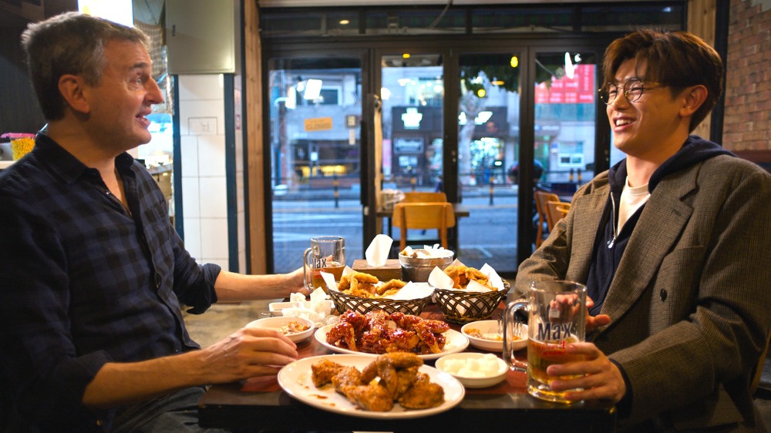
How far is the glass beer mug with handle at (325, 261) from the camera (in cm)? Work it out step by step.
Edge pixels: (323, 236), (323, 289)
True size ≈ 15.9 cm
Size in pixels = 289 - 236 = 53 px
Focal length ≈ 570 px
Depth = focal length × true size / size in pixels = 570 × 15.9 / 53 = 171.0 cm
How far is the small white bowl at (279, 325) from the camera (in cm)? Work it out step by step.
Edge pixels: (253, 321), (308, 338)
True size ≈ 14.3 cm
Size in pixels = √((308 - 253)² + (338 - 321)²) = 58 px
Depth = focal length × true size / size in pixels = 570 × 14.3 / 58 = 140.5 cm
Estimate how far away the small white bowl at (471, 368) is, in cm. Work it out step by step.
Edge pixels: (434, 366), (508, 367)
True size ≈ 13.9 cm
Size in pixels = √((508 - 434)² + (367 - 366)²) = 74 px
Depth = focal length × true size / size in pixels = 570 × 13.9 / 74 = 107.1 cm
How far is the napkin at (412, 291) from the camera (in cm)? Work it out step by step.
Edge pixels: (385, 296), (434, 290)
True size ≈ 12.6 cm
Size in pixels = √((434 - 385)² + (296 - 290)²) = 49 px
Depth = focal length × true size / size in pixels = 570 × 12.6 / 49 = 146.6 cm
